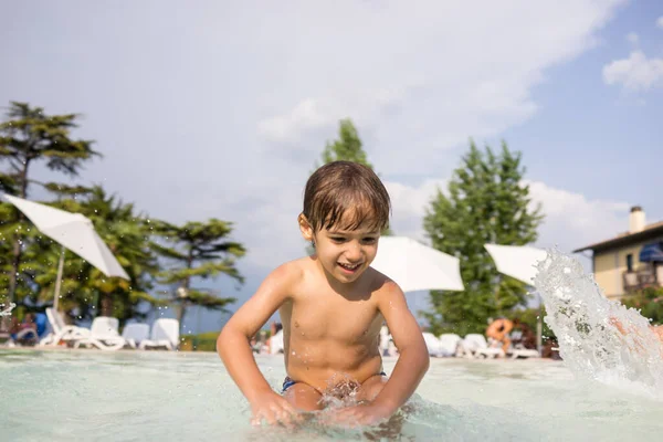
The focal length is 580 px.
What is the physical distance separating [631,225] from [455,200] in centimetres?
1344

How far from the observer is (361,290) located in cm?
264

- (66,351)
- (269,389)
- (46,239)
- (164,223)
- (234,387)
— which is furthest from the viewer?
(164,223)

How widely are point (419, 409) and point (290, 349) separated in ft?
2.15

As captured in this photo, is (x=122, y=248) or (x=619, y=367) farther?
(x=122, y=248)

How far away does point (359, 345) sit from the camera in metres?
2.65

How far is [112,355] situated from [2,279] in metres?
14.8

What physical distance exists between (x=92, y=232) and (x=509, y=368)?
10143 mm

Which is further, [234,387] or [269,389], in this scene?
[234,387]

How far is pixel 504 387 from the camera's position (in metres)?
5.93

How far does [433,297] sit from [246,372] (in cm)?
2547

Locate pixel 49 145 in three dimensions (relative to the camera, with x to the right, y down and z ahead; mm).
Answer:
(-12554, -3366, 25875)

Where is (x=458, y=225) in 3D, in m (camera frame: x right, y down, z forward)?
(5.68, 0.22, 26.11)

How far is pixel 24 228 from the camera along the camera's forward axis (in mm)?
23703

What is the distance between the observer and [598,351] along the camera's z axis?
488 cm

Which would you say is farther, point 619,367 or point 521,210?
point 521,210

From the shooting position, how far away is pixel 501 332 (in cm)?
1783

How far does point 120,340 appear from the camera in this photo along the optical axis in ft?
43.5

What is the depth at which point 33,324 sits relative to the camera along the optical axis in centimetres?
1542

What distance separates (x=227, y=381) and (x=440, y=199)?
23333 mm

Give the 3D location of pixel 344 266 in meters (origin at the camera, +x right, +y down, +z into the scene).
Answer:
(0.05, 0.19, 2.35)

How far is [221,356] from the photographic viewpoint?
221 centimetres

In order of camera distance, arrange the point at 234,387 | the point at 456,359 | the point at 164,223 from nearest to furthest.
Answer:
the point at 234,387 → the point at 456,359 → the point at 164,223
